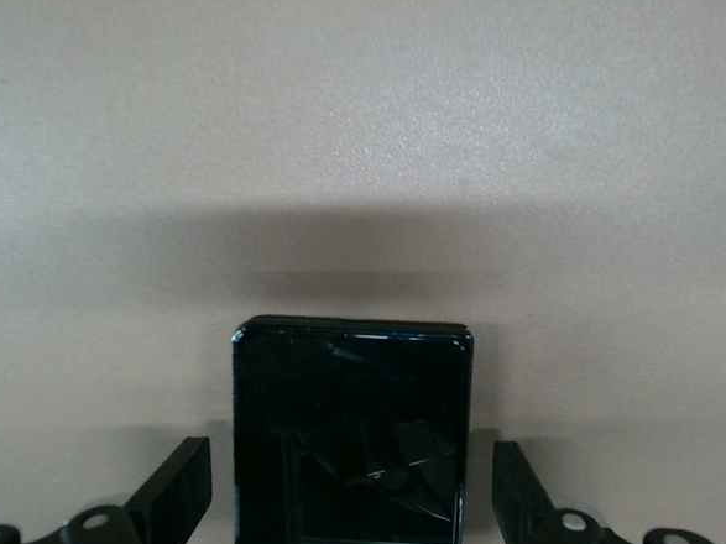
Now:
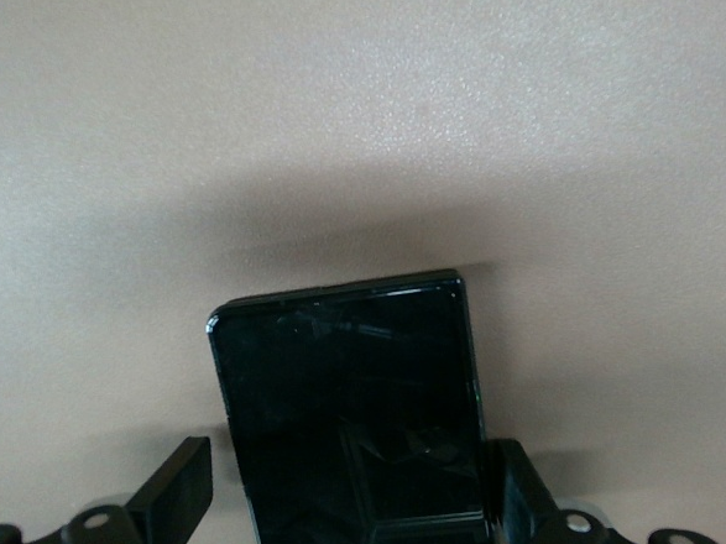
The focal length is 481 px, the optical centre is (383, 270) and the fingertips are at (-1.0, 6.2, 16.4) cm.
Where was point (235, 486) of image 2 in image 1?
[223, 490]
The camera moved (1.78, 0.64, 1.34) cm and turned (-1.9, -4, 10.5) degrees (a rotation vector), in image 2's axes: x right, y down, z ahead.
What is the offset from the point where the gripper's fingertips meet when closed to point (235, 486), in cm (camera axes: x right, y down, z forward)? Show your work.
In image 1: (223, 490)
Lens distortion: small
With the camera's turn undone = (223, 490) rotated by (1.9, 4, -10.5) degrees = (301, 489)
Disparity in x = 301 - 235 = 66 px
Pixels from centre = 301 - 383 = -82 px
Depth = (focal length · move right - pixels from centre · move ahead) / disparity = (481 · 1.78 - (-82) · 1.34) / 66 = (856.18 - (-109.88)) / 66 = 966.06 / 66 = 14.6 cm
Right of the camera = (x - centre x) · depth / focal length = (235 - 383) · 14.6 / 481 = -4.5 cm
Down from the camera = (y - centre y) · depth / focal length = (486 - 270) · 14.6 / 481 = 6.6 cm
From the fingertips = (right, down, depth) - fingertips = (-4.5, 6.6, 14.6) - (-1.0, 6.2, 16.4) = (-3.5, 0.4, -1.8) cm
Would closing now pinch that exact spot? maybe
